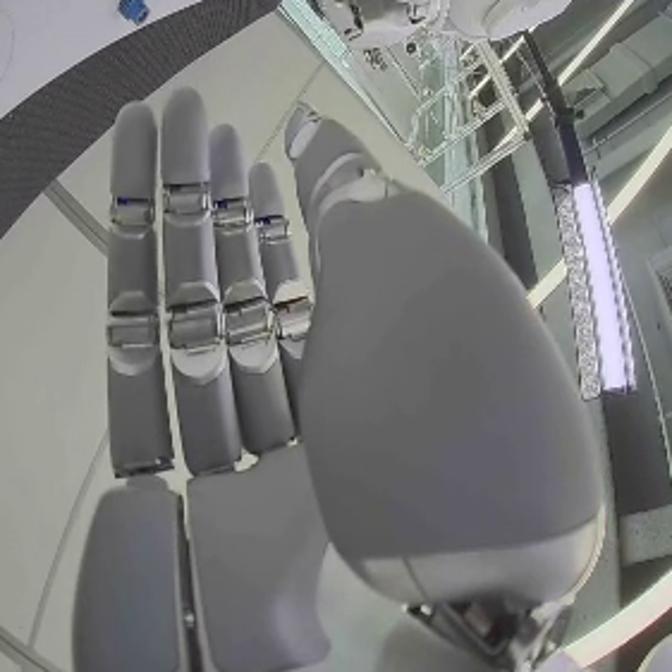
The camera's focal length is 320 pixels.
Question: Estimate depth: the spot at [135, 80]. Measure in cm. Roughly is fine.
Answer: 31 cm.

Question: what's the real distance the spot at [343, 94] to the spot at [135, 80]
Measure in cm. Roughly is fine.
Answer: 120 cm.

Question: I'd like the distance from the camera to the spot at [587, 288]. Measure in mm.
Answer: 535 mm.

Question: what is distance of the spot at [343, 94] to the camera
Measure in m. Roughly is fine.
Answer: 1.28 m.

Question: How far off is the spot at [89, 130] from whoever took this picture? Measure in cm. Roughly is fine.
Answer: 28 cm.

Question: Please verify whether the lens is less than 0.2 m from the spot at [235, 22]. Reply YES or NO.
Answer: NO.

